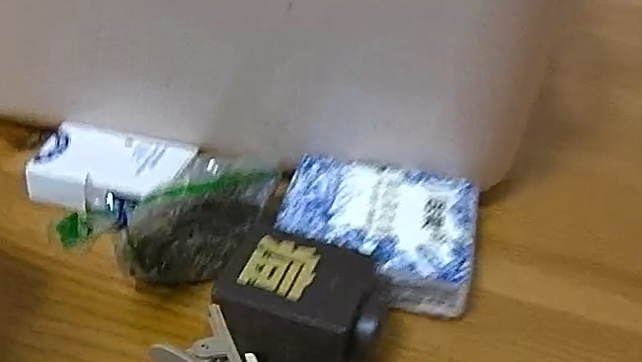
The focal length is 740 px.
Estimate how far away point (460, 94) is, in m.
0.215
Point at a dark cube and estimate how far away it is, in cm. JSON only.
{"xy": [304, 303], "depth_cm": 19.0}
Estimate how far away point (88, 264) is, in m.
0.241
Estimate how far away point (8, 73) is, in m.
0.264
